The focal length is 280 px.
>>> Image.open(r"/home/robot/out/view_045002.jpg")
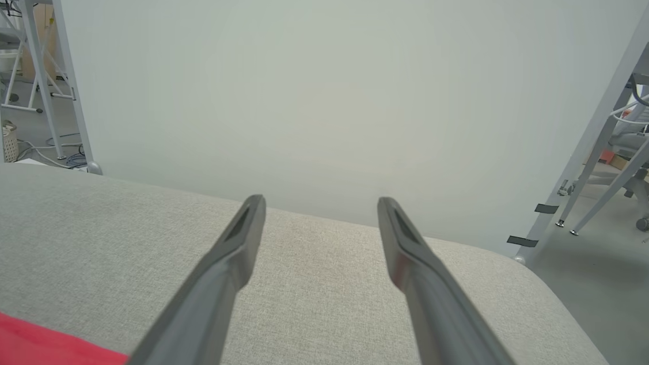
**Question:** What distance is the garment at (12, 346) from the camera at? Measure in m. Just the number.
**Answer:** 0.211

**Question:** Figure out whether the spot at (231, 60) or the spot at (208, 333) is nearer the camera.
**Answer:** spot at (208, 333)

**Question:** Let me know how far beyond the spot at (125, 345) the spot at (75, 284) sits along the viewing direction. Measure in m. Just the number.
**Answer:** 0.043

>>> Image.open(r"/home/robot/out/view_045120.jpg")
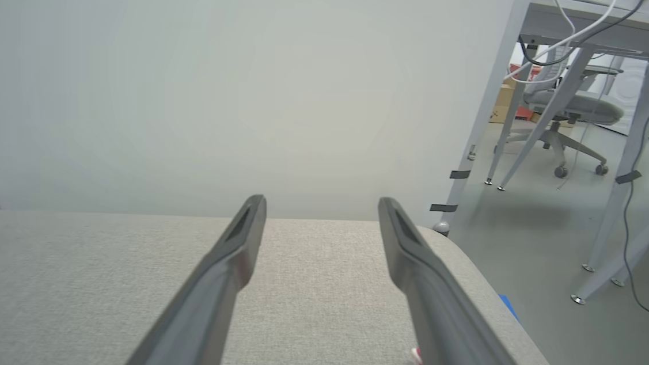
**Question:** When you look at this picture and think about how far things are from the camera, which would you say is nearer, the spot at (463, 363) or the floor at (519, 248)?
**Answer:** spot at (463, 363)

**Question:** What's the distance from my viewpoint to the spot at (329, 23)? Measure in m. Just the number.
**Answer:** 0.504

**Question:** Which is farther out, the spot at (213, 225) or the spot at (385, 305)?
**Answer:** spot at (213, 225)

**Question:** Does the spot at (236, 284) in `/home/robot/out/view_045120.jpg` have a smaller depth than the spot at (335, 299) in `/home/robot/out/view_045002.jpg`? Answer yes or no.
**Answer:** Yes

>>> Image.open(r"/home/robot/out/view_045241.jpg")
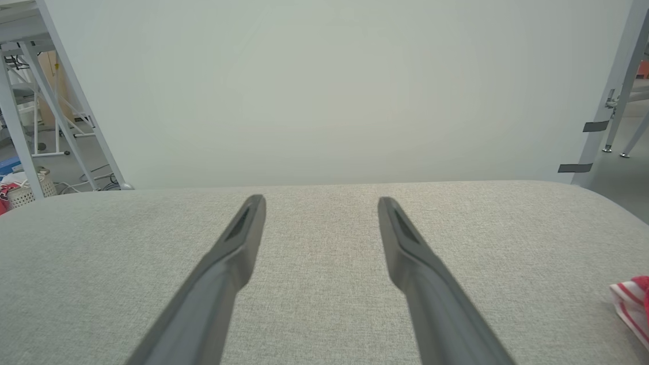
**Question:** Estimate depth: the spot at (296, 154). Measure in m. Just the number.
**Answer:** 0.688

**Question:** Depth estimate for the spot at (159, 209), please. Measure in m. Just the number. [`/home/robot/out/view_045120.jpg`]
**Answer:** 0.675

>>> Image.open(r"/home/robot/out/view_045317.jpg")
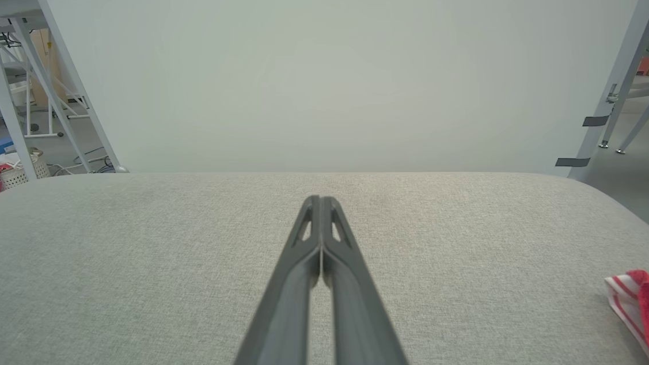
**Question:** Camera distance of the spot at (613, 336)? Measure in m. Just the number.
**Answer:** 0.218

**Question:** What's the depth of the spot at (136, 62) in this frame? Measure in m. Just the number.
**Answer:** 0.629

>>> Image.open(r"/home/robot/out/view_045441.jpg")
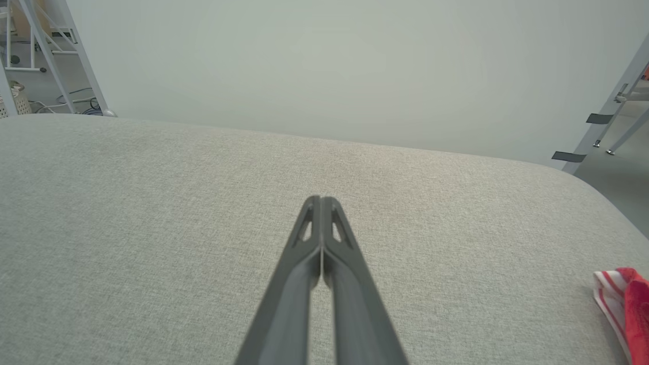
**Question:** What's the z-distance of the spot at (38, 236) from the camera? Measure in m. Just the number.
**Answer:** 0.254

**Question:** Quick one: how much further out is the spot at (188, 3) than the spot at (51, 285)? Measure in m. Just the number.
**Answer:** 0.336

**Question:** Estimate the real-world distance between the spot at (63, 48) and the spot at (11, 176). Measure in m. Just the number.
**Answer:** 2.635

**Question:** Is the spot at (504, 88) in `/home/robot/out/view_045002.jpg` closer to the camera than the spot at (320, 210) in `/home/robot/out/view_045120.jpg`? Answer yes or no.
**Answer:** Yes

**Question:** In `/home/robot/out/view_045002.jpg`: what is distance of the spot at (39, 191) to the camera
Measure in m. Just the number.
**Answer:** 0.423

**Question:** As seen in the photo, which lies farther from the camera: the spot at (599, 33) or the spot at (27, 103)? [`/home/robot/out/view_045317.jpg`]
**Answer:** spot at (27, 103)

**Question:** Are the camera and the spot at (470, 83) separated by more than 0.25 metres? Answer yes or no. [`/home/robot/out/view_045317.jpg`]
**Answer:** Yes

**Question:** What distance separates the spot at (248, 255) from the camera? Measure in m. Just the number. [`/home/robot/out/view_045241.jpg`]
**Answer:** 0.088

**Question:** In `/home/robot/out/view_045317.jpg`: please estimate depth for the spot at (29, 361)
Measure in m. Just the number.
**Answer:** 0.212

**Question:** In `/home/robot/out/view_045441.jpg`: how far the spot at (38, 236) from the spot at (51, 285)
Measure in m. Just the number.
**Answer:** 0.071

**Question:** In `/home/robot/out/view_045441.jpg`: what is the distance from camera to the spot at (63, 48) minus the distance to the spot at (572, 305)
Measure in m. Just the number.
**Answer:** 1.799

